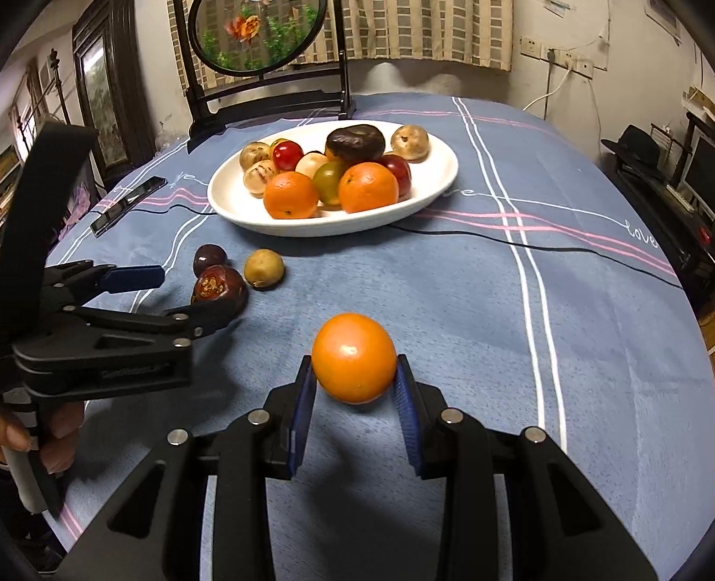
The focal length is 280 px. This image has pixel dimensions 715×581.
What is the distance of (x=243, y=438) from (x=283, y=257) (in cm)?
16.3

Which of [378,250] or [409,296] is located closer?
[409,296]

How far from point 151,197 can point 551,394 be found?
0.524 m

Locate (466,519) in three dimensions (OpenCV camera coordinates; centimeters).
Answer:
(2.2, 4.6, 3.9)

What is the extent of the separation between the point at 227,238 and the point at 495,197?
0.254m

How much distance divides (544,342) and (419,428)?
0.388ft

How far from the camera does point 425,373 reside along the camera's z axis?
141mm

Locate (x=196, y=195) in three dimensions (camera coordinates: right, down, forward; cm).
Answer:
(-20.6, -12.2, 30.4)

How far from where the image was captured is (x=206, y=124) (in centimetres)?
49.6

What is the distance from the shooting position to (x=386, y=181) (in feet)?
0.614

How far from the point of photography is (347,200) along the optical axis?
0.644 ft

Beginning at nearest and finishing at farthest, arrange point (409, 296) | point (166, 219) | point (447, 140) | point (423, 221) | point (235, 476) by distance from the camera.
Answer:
point (235, 476) < point (409, 296) < point (423, 221) < point (166, 219) < point (447, 140)

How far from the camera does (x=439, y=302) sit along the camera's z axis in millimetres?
169

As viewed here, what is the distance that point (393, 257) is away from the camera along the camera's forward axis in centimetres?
19.7

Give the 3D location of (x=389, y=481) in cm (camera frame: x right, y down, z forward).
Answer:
(1.5, 8.6, 10.5)

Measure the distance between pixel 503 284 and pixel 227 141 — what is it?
1.689ft

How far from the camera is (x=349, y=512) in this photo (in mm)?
97

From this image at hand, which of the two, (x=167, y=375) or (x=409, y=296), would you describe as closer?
(x=167, y=375)

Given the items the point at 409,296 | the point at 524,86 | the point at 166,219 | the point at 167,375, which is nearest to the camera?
the point at 167,375

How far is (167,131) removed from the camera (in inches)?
46.31

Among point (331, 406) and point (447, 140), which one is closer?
point (331, 406)

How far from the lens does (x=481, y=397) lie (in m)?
0.128

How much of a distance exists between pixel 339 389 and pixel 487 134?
418 millimetres
